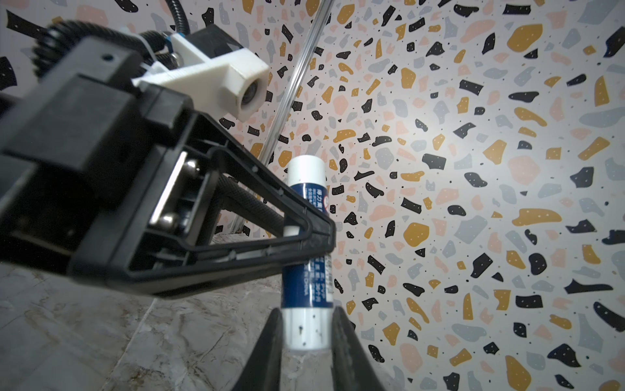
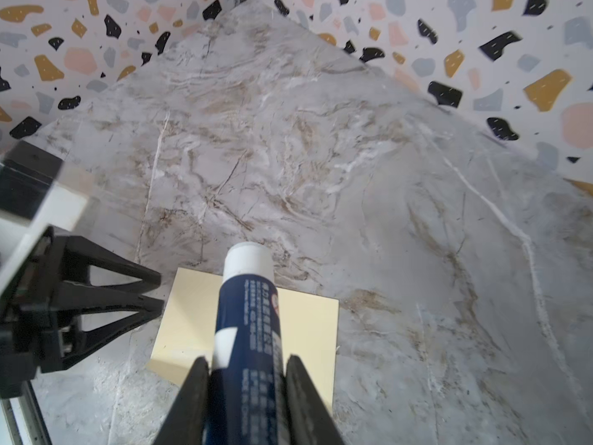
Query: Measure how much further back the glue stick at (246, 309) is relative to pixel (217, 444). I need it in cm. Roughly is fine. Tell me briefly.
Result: by 4 centimetres
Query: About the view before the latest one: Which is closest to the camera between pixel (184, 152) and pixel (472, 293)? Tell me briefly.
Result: Should be pixel (184, 152).
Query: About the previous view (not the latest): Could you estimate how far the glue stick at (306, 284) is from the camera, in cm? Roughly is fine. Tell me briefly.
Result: About 10 centimetres from the camera.
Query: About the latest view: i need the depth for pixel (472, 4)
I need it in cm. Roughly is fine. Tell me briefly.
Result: Its depth is about 43 centimetres.
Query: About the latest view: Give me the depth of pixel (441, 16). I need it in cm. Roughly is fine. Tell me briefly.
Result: I'd estimate 46 centimetres.
